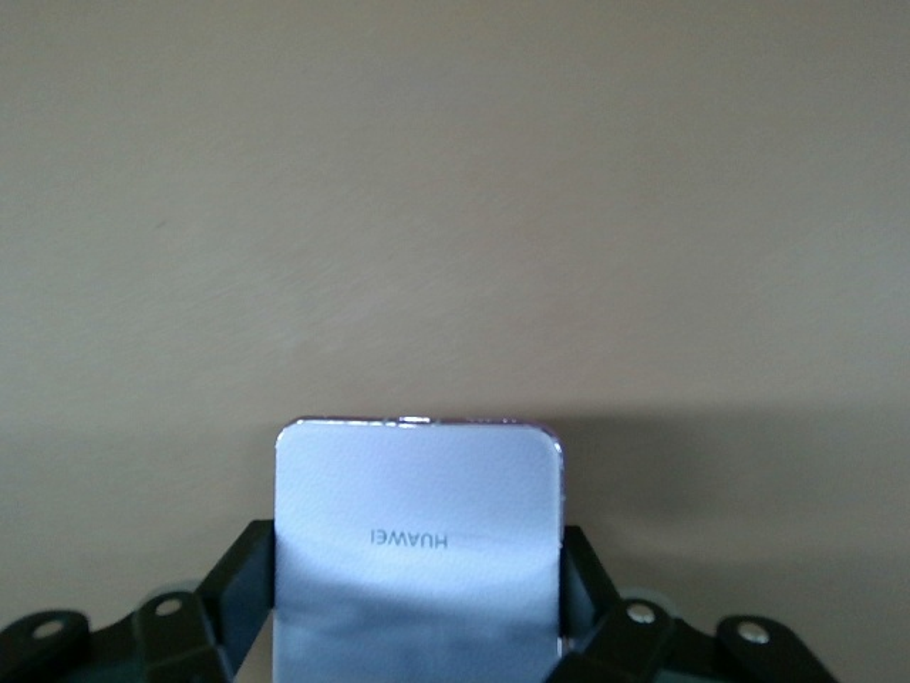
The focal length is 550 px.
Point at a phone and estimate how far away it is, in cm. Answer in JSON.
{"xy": [418, 525], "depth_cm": 13.4}
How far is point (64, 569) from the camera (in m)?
0.168
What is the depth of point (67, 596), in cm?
16.8
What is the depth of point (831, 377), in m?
0.161
